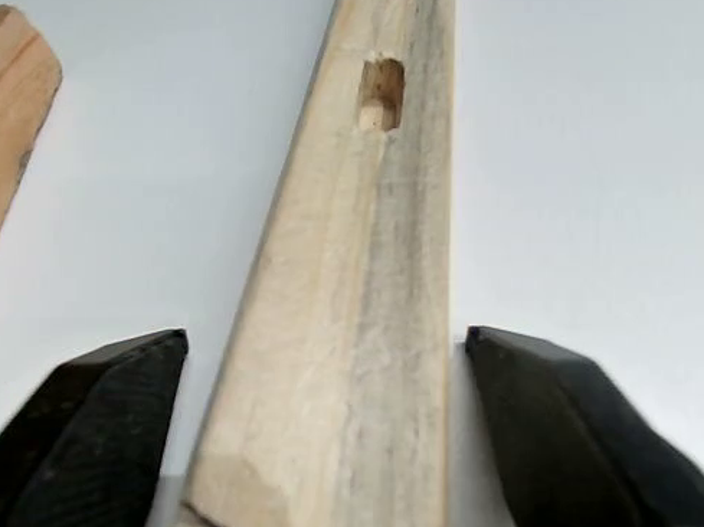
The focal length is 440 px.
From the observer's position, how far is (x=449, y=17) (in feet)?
0.436

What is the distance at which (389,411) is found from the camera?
0.069 metres

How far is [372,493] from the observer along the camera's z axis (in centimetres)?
6.1

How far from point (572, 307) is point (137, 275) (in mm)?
111

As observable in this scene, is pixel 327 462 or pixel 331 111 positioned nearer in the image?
pixel 327 462

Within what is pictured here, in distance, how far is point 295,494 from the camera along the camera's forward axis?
0.060m

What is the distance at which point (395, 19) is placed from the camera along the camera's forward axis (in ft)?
0.436

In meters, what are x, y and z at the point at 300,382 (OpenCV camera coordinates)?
(-0.009, 0.020, 0.071)

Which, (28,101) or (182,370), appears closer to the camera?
(182,370)

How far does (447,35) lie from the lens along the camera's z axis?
0.128m

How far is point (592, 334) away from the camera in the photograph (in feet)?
0.339

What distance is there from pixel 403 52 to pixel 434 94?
0.058 feet

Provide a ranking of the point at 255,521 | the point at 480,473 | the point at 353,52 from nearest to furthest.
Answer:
the point at 255,521, the point at 480,473, the point at 353,52

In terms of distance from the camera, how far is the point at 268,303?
8.0 cm

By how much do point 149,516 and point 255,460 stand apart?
0.107 feet

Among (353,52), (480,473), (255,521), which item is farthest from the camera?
(353,52)

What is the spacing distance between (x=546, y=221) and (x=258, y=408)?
0.093m

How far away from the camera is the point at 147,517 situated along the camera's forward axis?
0.264ft

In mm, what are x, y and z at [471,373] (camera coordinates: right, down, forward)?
(27, 25, 98)

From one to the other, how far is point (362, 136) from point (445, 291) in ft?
0.148

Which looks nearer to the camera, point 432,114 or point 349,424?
point 349,424

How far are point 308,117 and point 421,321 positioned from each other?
0.061m

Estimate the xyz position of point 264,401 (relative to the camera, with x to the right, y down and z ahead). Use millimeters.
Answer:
(-14, 22, 69)
